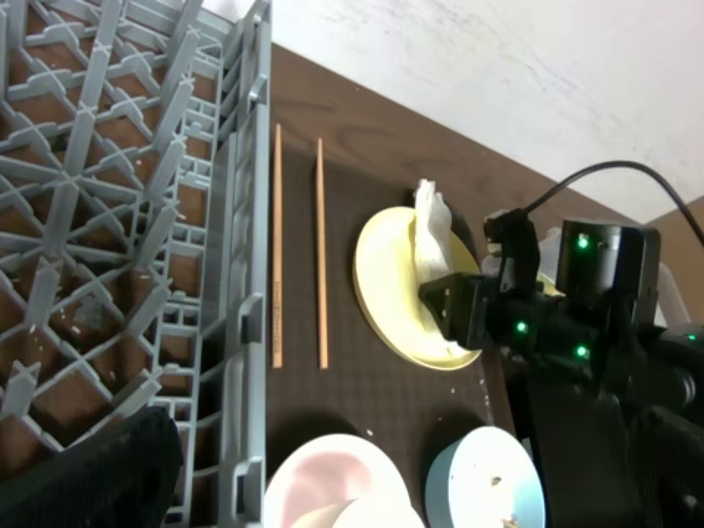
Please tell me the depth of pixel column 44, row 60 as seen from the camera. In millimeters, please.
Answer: Roughly 384 millimeters.
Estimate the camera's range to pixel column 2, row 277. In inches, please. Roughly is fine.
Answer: It's 12 inches away.
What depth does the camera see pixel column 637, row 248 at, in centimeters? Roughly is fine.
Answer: It's roughly 32 centimeters from the lens.
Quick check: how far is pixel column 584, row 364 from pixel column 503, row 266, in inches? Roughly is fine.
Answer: Best guess: 5 inches.
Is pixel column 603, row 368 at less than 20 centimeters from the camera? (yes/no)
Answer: no
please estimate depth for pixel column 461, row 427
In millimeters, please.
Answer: I'd say 468 millimeters.
